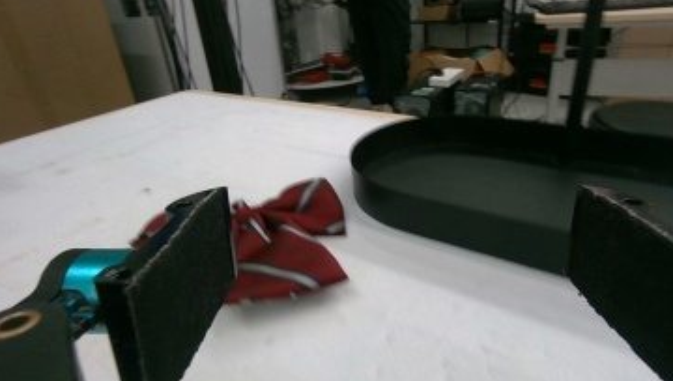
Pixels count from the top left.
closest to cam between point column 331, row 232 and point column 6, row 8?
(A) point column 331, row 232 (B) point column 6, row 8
A
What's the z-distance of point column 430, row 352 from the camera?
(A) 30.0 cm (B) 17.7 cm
B
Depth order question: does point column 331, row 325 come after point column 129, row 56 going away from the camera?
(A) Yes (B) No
B
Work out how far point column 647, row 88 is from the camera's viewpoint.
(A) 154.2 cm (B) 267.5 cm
A
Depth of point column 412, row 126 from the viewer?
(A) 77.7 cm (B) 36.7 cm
B
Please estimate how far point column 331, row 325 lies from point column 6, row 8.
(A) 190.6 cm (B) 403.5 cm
A
